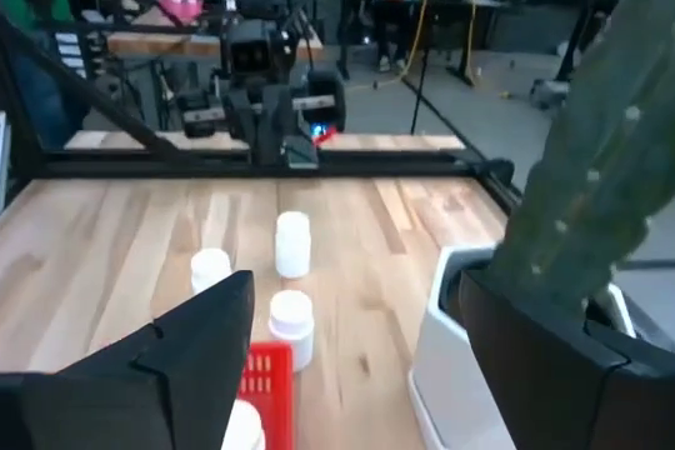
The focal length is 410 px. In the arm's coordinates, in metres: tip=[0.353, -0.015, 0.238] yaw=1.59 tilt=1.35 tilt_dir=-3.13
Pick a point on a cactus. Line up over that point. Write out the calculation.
Cactus: pixel (614, 138)
Where the gripper would land: below the image
Offset right in the image ≈ 0.121 m
Offset up in the image ≈ 0.097 m
Image right, in the arm's axes = (cos(yaw), sin(yaw)) = (cos(1.59), sin(1.59)) = (-0.019, 1.000)
Image up, in the arm's axes = (-sin(yaw), cos(yaw)) = (-1.000, -0.019)
Move = offset right × image right + offset up × image up = 0.121 × (-0.019, 1.000) + 0.097 × (-1.000, -0.019) = (-0.099, 0.119) m
Target = tip + move = (0.353, -0.015) + (-0.099, 0.119) = (0.254, 0.104) m
Length of the move = √((-0.099)² + 0.119²) = 0.155 m
Lined up before moving (within 0.02 m)? 0.155 ≥ 0.02, so no
